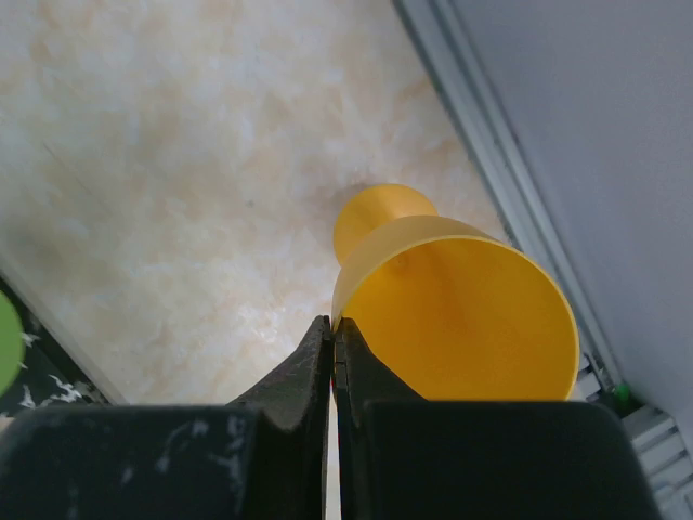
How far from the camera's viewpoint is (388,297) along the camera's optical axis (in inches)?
8.33

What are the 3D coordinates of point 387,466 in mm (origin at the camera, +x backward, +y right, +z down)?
(-32, 3, 15)

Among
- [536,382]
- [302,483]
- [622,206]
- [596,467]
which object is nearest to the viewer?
[596,467]

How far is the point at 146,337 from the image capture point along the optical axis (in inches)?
13.44

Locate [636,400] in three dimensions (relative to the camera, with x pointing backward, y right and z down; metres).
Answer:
(-0.435, 0.301, 0.142)

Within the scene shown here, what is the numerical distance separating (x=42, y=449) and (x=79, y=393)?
0.36m

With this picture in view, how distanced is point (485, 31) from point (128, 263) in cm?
33.2

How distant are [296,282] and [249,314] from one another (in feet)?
0.15

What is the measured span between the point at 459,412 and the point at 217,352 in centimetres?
34.2

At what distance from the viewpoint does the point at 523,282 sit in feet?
0.52

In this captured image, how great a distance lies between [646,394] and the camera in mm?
419

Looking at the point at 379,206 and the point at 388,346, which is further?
the point at 379,206

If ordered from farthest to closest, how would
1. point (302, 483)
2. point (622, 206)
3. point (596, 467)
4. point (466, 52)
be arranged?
point (466, 52), point (622, 206), point (302, 483), point (596, 467)

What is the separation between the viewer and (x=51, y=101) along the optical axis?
304mm

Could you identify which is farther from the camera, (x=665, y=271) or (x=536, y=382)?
(x=665, y=271)

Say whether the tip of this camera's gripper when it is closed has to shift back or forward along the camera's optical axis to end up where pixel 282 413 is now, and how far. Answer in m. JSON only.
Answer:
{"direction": "back", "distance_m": 0.081}

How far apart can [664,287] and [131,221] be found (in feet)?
1.33

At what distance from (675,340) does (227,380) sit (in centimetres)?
36.5

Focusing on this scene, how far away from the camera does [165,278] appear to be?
33.5 cm

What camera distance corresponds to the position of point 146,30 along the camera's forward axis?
0.994 feet

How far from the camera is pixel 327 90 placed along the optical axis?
1.062 ft

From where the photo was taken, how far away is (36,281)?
1.064ft

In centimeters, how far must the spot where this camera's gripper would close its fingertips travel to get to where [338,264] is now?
20.0

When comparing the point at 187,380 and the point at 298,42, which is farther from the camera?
the point at 187,380

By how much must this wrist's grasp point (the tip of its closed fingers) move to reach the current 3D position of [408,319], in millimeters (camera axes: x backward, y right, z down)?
(-59, 34, 7)

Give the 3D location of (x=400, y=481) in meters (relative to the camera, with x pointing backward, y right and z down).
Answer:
(-0.031, 0.004, 0.016)

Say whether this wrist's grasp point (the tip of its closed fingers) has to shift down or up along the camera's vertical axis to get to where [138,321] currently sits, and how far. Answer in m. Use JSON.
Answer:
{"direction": "down", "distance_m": 0.026}
